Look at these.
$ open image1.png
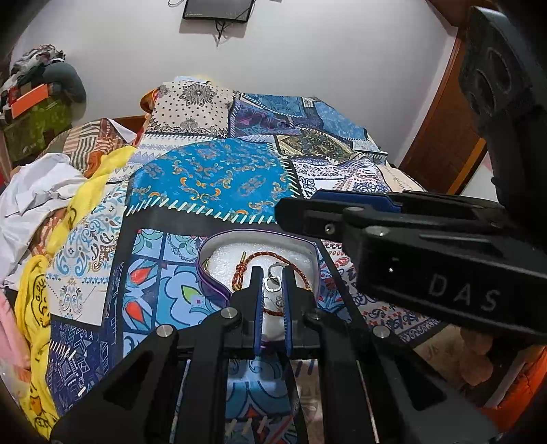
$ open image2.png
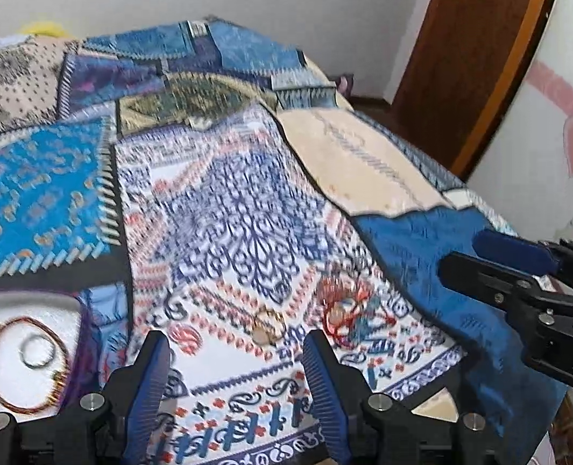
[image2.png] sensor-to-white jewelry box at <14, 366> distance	12 cm
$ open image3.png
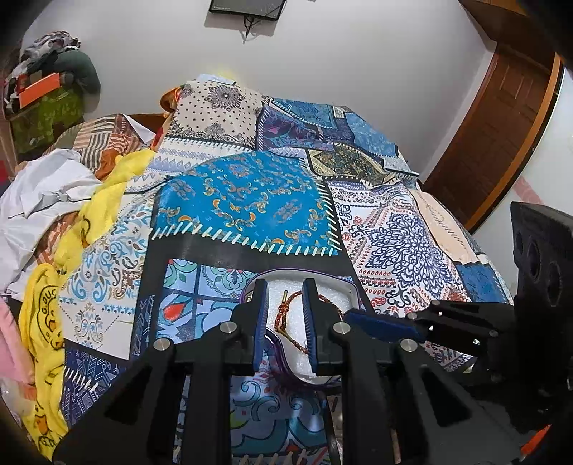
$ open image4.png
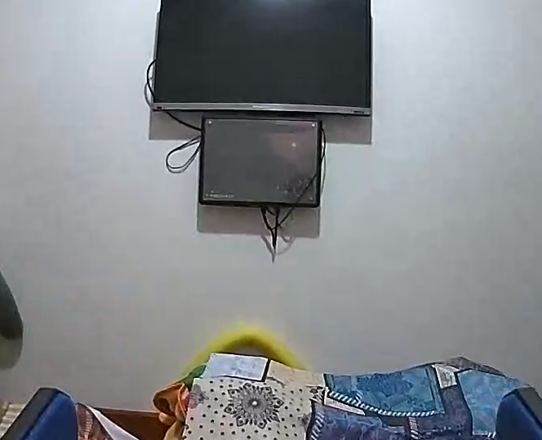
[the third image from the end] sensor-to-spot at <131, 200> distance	26 cm
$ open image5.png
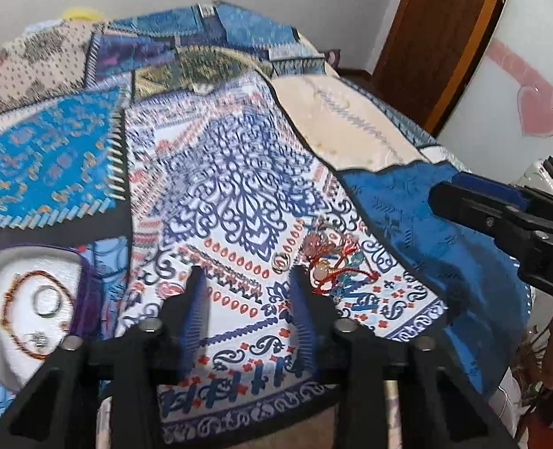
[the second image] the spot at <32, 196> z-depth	23 cm
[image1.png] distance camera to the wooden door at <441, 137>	141 cm
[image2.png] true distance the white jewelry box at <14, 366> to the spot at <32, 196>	17 cm
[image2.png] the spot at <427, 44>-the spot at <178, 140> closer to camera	the spot at <178, 140>
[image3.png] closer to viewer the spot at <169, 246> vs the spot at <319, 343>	the spot at <319, 343>
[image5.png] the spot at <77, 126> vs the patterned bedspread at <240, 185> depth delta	5 cm
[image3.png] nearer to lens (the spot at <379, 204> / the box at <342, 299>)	the box at <342, 299>
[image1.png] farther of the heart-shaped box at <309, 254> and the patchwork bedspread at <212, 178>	the patchwork bedspread
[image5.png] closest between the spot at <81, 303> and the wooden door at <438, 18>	the spot at <81, 303>
